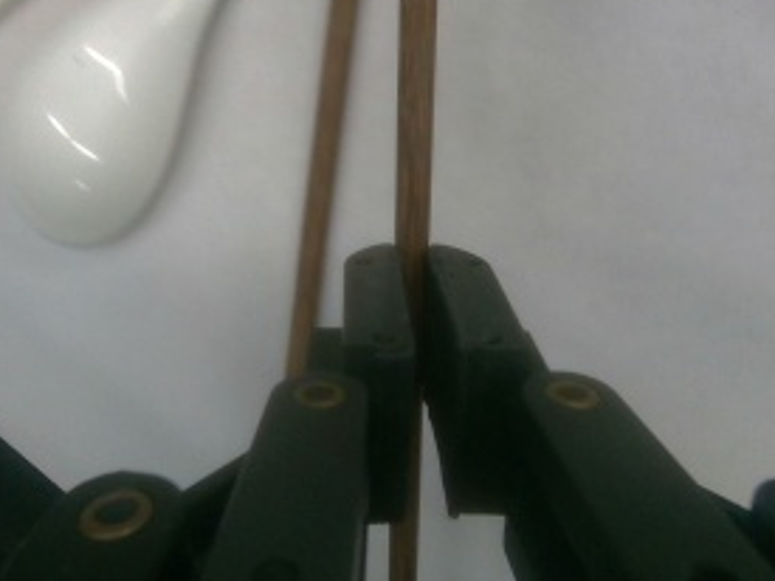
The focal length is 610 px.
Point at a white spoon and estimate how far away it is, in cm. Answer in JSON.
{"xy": [97, 111], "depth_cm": 15.0}
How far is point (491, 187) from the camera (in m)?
0.15
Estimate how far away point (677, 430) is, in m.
0.14
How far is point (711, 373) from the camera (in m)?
0.14
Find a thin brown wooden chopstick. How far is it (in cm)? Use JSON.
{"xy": [305, 306], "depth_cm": 14.9}
